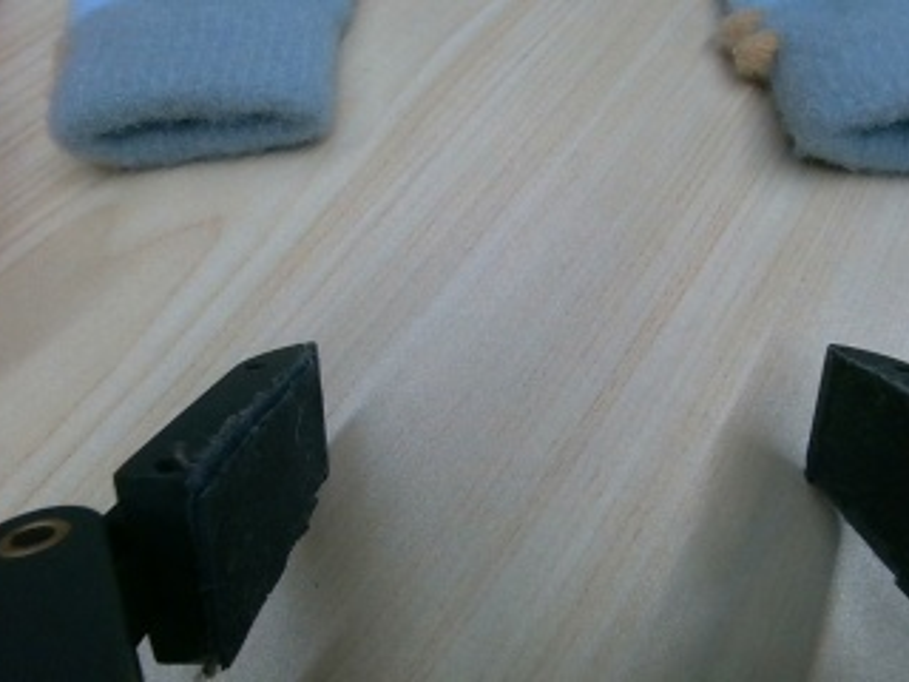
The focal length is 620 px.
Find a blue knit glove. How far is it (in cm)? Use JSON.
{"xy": [194, 78], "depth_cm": 12.3}
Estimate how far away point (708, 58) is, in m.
0.152
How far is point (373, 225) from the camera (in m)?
0.127
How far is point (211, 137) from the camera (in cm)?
13.0
